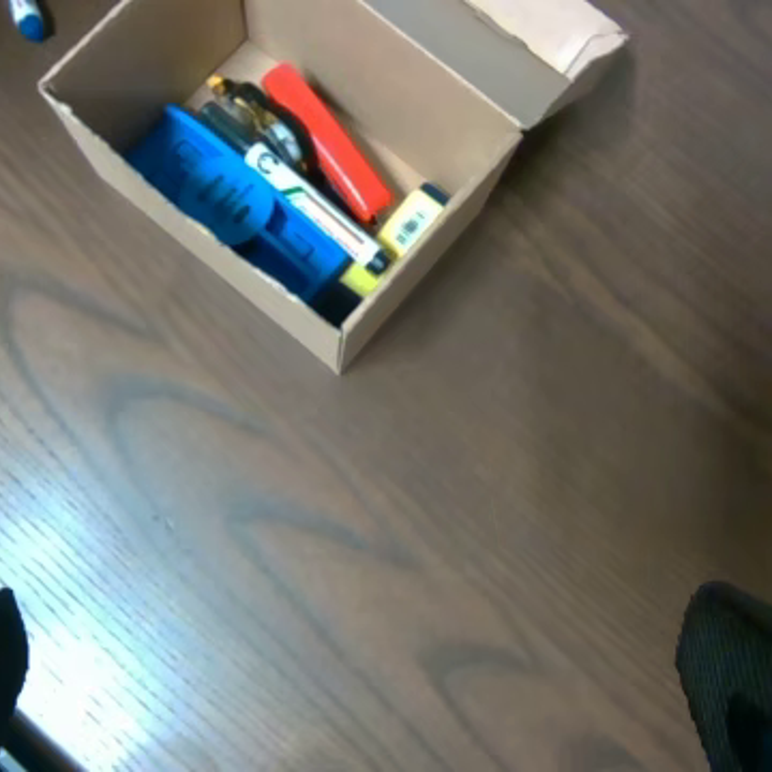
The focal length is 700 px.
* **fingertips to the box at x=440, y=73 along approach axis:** 11.8 inches
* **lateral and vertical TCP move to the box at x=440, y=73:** right 1.7 inches, up 2.7 inches
